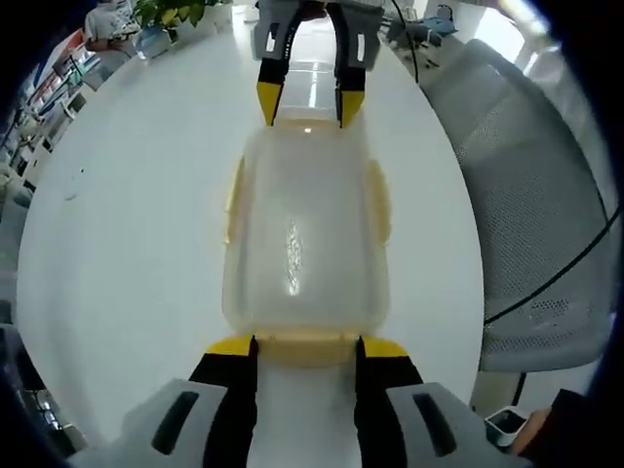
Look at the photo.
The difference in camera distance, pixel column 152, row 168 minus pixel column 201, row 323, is 39mm.
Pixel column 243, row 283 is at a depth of 146mm.
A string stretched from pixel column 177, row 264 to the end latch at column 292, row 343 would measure 116mm.
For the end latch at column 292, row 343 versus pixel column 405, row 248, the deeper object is pixel column 405, row 248.
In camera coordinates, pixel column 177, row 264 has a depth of 147mm.
